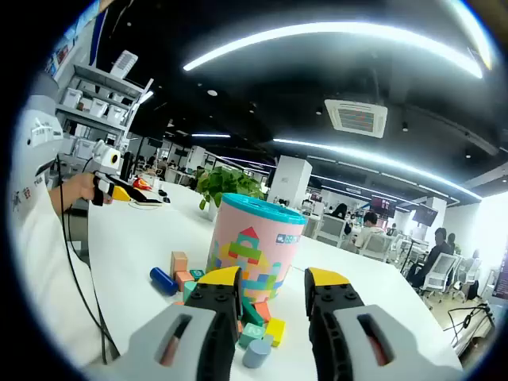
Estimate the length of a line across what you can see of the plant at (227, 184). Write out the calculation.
Actual size: about 31.0 cm
Opposite edges: (197, 191), (254, 179)
Size in pixels = sqrt((254 - 197)^2 + (191 - 179)^2) = 58 px
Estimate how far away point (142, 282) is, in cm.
21.7
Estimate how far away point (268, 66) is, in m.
1.941
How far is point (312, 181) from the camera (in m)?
6.011
